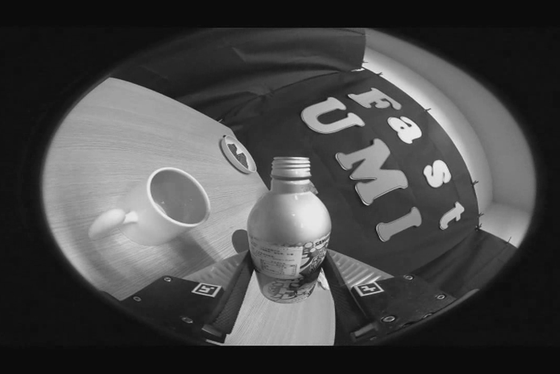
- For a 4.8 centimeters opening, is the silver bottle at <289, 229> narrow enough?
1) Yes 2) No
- 2
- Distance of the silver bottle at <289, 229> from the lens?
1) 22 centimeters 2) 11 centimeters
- 2
